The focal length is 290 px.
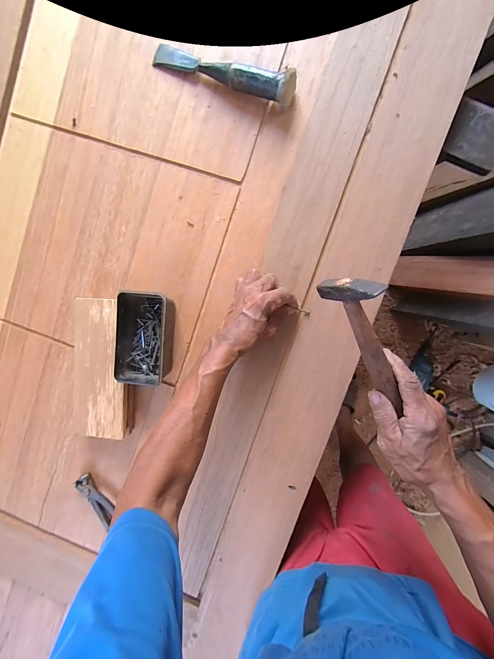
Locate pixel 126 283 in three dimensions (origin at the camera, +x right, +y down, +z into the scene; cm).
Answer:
(-21.0, -8.0, 49.7)

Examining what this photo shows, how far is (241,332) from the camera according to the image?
401 millimetres

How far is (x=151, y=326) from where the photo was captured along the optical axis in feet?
1.58

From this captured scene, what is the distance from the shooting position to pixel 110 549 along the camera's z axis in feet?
0.89

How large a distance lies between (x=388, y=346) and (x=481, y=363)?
1.135 ft

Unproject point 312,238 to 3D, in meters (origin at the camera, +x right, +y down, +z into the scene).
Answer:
(0.104, -0.144, 0.454)

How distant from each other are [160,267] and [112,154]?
203mm

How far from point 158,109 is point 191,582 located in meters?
0.81

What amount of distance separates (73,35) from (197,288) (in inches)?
18.54

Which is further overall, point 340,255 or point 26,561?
point 26,561

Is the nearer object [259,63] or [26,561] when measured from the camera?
[259,63]

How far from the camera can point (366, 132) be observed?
1.424ft

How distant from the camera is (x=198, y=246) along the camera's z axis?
1.565 ft

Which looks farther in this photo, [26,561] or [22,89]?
[26,561]

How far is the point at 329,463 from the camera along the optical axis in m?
1.15

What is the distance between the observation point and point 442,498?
0.31m

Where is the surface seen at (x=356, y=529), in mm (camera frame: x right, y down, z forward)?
(215, 391, 559)

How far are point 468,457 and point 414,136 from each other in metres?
1.18

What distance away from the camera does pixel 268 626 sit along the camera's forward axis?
43.0 centimetres

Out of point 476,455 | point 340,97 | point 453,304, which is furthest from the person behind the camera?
point 476,455

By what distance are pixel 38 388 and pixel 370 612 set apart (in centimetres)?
64.5

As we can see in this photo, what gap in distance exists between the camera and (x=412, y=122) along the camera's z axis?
0.42m

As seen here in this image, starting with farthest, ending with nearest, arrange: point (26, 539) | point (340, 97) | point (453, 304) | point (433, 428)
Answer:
1. point (453, 304)
2. point (26, 539)
3. point (340, 97)
4. point (433, 428)
